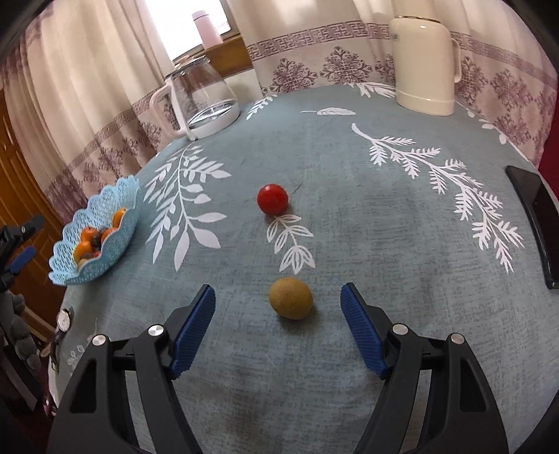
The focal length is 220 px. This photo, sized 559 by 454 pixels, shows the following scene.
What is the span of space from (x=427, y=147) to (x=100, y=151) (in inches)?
48.54

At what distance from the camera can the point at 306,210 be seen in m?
0.197

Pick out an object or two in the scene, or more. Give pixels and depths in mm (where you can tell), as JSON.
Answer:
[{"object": "tan round fruit", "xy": [290, 298], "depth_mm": 124}, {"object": "dark phone", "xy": [536, 223]}, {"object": "basket", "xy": [66, 275]}, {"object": "cream jug", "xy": [424, 64]}, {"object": "red tomato", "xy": [273, 199], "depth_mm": 193}]

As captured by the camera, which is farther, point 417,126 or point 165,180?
point 165,180

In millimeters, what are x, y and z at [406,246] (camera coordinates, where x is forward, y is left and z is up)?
(141, -97, -13)

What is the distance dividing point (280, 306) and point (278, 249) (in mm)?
59

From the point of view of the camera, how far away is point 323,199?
20.0 cm

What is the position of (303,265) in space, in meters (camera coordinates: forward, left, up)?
(0.160, -0.020, -0.027)

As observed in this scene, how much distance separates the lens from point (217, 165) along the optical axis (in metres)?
0.310

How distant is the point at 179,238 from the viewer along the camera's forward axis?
0.735ft

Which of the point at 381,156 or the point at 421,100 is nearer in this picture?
the point at 381,156

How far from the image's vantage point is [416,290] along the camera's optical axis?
117 mm

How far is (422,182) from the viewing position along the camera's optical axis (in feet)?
0.569

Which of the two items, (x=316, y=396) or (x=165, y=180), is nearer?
(x=316, y=396)

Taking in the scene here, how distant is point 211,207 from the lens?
24.4 centimetres

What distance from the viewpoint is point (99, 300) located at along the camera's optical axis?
19.3 cm

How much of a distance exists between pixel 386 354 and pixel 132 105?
901mm

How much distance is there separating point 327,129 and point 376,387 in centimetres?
31.1
